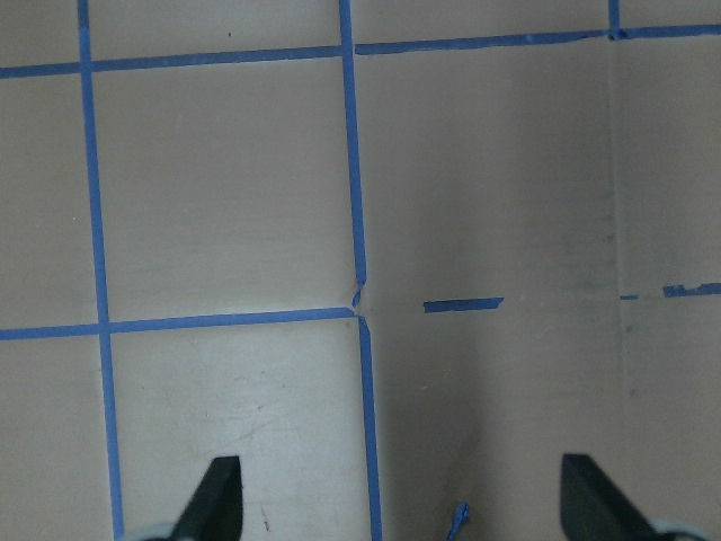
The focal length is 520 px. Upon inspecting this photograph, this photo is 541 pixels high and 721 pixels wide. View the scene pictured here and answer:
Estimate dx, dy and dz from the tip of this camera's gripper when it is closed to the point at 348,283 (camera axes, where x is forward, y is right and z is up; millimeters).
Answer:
(326, -27, 46)

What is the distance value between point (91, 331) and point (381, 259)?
279mm

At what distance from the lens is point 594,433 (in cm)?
48.9

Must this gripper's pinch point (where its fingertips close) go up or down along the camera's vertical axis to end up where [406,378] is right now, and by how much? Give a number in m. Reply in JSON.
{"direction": "down", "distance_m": 0.043}

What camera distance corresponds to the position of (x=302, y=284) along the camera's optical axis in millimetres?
486

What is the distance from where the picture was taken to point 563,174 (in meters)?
0.48

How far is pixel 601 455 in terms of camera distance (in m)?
0.49

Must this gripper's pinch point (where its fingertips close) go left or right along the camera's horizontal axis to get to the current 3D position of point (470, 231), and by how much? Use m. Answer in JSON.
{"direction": "right", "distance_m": 0.086}

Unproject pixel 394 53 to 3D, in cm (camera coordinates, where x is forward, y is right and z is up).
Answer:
(48.2, 2.7, 20.0)

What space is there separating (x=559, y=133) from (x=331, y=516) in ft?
1.37

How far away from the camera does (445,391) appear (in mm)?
488

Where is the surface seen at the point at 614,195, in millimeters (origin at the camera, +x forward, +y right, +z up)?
(485, 232, 69)

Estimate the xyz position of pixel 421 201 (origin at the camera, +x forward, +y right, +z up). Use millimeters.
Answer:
(485, 53, 64)

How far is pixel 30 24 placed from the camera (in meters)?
0.48

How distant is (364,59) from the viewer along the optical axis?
18.98 inches

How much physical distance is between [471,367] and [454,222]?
137mm

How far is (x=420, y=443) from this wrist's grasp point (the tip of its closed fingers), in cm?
34.7

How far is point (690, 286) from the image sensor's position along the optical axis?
48.7cm

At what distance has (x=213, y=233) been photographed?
48.5 centimetres

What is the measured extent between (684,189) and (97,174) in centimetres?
54.7

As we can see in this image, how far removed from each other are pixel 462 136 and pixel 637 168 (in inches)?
6.51

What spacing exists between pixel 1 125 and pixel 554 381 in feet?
1.86
